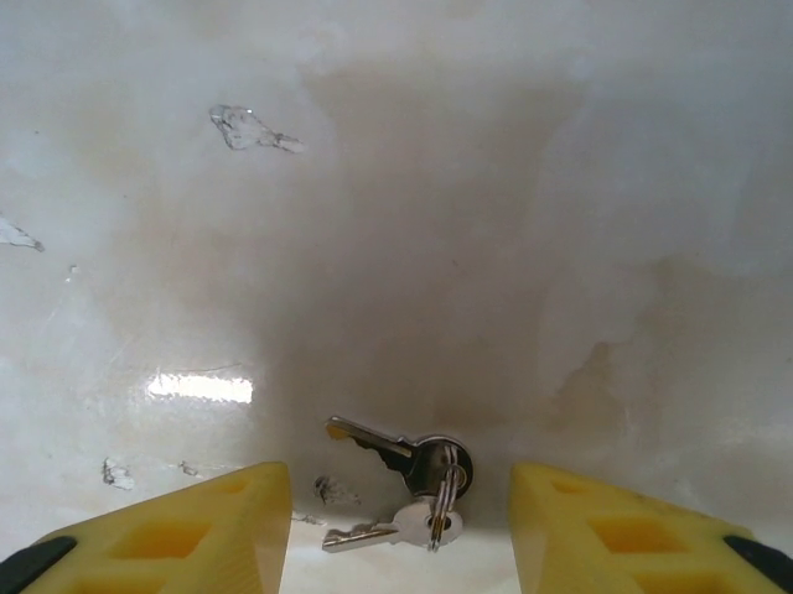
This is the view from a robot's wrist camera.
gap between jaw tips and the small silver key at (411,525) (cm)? Estimated at 1.2 cm.
